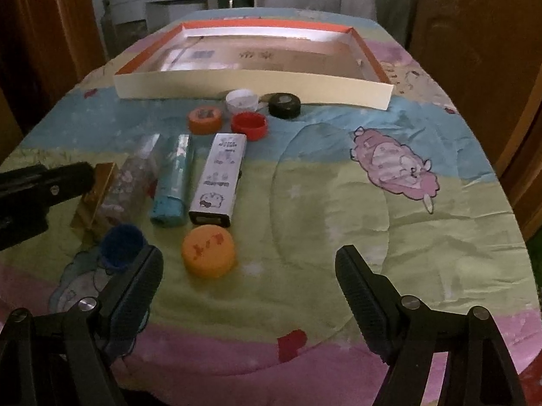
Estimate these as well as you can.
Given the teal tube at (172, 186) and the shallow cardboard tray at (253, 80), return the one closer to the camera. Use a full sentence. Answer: Weighing the teal tube at (172, 186) against the shallow cardboard tray at (253, 80) for camera distance, the nearer is the teal tube.
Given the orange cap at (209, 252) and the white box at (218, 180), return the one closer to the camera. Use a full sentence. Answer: Weighing the orange cap at (209, 252) against the white box at (218, 180) for camera distance, the nearer is the orange cap.
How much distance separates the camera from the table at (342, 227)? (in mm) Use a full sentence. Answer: The table at (342, 227) lies at roughly 156 millimeters from the camera.
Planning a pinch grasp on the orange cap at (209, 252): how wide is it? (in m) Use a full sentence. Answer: A grasp on the orange cap at (209, 252) requires a jaw opening of about 0.029 meters.
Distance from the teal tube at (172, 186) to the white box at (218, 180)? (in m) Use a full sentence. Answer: The real-world distance between the white box at (218, 180) and the teal tube at (172, 186) is approximately 0.031 meters.
